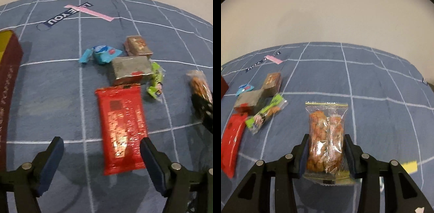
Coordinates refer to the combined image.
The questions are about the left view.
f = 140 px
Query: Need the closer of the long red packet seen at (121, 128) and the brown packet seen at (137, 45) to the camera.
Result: the long red packet
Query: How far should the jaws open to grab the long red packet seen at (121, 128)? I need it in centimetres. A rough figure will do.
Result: around 6 centimetres
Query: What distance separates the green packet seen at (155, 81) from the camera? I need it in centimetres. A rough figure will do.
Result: around 19 centimetres
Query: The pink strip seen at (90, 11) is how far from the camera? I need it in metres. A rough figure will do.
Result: around 0.27 metres
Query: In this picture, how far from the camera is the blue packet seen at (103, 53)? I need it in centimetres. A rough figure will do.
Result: around 18 centimetres
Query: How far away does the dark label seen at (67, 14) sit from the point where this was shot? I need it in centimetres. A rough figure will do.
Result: around 26 centimetres
